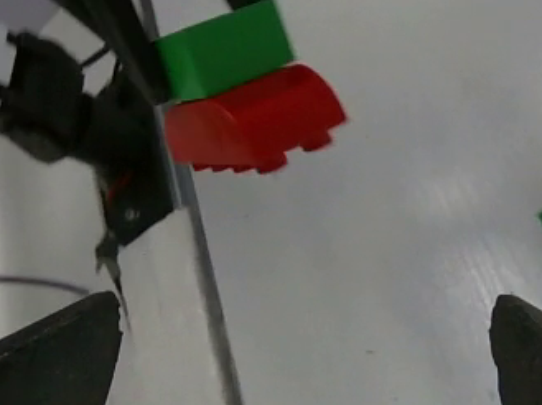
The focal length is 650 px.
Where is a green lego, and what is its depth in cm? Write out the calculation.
Location: (231, 50)
Opposite edges: (168, 73), (284, 31)
Size in the image = √((284 − 168)² + (73 − 31)²) = 123 px
Physical size ≈ 3.6 cm
Depth = focal length × physical size / size in the image = 650 × 3.6 / 123 = 19.0 cm
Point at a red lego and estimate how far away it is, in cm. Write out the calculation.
Location: (241, 130)
Opposite edges: (241, 85), (271, 171)
Size in the image = √((271 − 241)² + (171 − 85)²) = 91 px
Physical size ≈ 2.6 cm
Depth = focal length × physical size / size in the image = 650 × 2.6 / 91 = 18.6 cm
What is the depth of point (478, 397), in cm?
35.2
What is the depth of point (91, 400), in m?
0.133
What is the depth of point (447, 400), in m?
0.363
